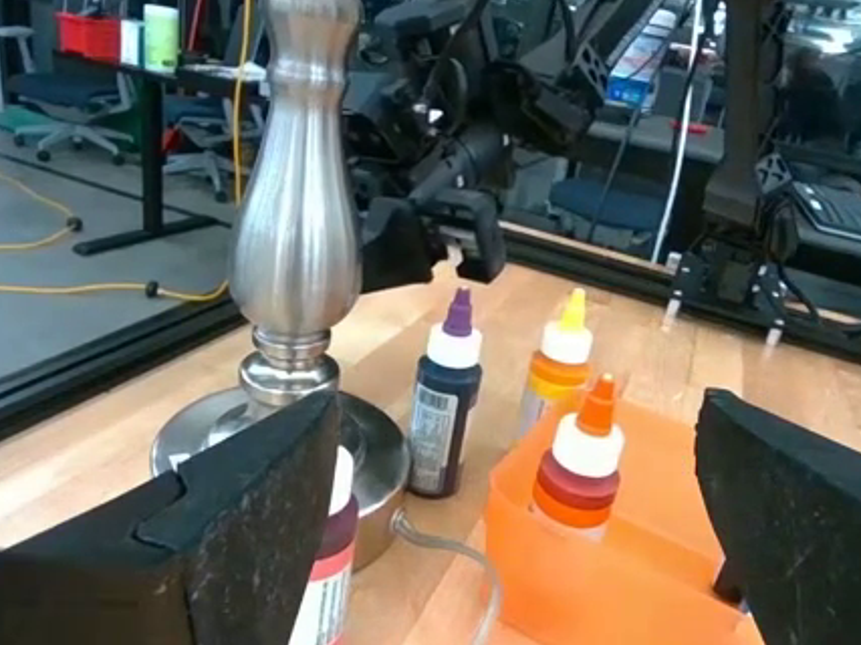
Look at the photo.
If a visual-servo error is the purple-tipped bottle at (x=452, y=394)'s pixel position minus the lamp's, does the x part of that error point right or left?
right
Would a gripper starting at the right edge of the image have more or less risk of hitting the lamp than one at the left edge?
less
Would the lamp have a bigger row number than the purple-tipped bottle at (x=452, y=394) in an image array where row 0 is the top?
no
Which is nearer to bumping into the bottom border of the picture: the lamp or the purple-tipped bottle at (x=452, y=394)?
the purple-tipped bottle
